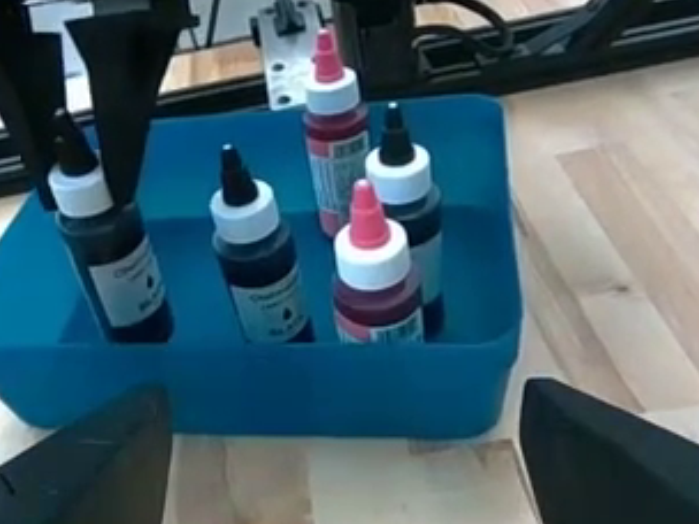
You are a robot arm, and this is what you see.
Input: What's the distance between the surface at (17, 290) and the surface at (132, 224) in centimetres? A rough figure will do.
Output: 12
Input: distance from camera to the surface at (490, 152) in centimetres? A rough figure will do.
Output: 40
Input: How far away does the surface at (132, 224) sit from the point where this was shot in centimetres? A rough figure will do.
Output: 30
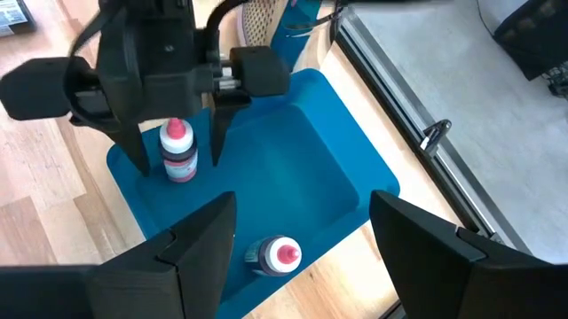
Input: What's the distance between the surface at (270, 60) and the surface at (507, 64) in centimetres? A rough figure will do.
Output: 265
Input: distance from camera to the surface at (38, 255) in centimetres? A rough figure will do.
Output: 26
Input: How far away does the surface at (392, 128) sit from the point where this was shot in centimetres? A rough figure will do.
Output: 44
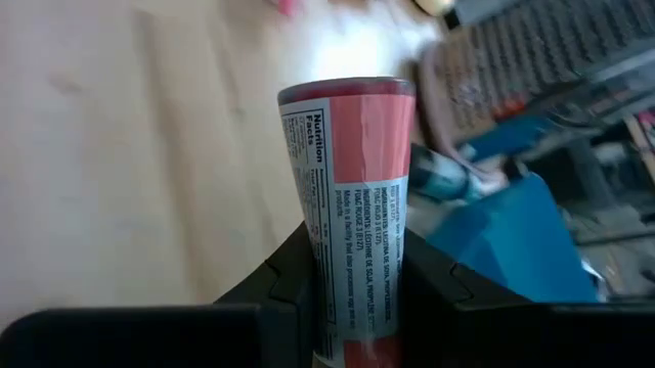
Input: What's the distance between the surface at (518, 193) and the surface at (268, 79) in centimetres? A rough figure will do.
Output: 23
Input: distance from camera to the surface at (27, 290) in centimetres? A rough figure will do.
Output: 12
Input: How far away does the surface at (268, 79) sit from the point where this was shot in centimetres? A rough figure will do.
Output: 22
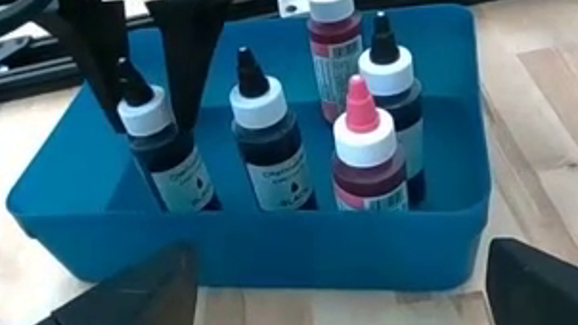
Input: What's the distance between the surface at (280, 226) and the surface at (33, 94) in centimetres? A rough figure will do.
Output: 34
Input: distance from camera to the surface at (169, 203) in centimetres? A rough figure will do.
Output: 35
Input: How far away does the surface at (519, 207) sit from the point where this was shot in centimetres? A rough figure will do.
Output: 35
